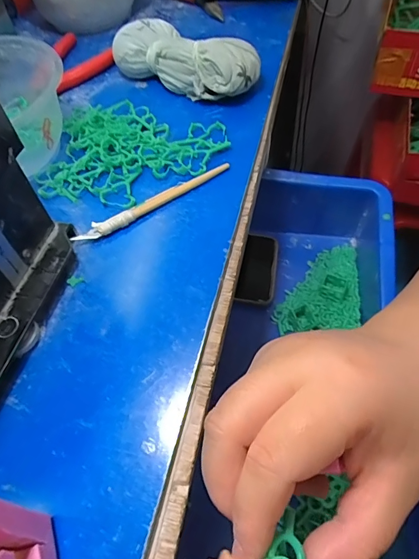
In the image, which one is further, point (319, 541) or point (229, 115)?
point (229, 115)

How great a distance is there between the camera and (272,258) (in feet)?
1.327

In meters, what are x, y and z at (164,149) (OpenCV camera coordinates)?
(-0.034, -0.099, 0.308)

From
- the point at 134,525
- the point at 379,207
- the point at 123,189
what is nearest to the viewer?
the point at 134,525

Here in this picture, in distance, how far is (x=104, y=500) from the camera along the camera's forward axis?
7.29 inches

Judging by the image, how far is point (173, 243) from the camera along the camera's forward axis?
0.872 feet

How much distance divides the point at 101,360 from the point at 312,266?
25.6 cm

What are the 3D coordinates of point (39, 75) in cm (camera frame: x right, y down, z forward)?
(-13.8, -16.6, 32.9)

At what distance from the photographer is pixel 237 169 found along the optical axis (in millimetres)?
299

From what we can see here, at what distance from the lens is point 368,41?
80.8cm

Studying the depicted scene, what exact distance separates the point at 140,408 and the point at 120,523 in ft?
0.166

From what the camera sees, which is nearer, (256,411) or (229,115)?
(256,411)

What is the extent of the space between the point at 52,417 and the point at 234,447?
0.113 m

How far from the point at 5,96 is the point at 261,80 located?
0.221m

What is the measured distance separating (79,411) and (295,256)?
0.279m

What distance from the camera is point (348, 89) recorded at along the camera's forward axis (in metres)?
0.924

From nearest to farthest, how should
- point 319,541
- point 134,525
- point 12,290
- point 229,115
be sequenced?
point 319,541
point 134,525
point 12,290
point 229,115

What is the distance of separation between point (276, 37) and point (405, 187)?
322 millimetres

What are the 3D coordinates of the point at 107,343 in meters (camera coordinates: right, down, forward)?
(-0.058, 0.036, 0.229)

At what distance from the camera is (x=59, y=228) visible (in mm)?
262

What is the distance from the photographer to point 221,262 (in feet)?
0.830

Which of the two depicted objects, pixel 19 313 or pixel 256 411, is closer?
pixel 256 411

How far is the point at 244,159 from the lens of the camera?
0.307m
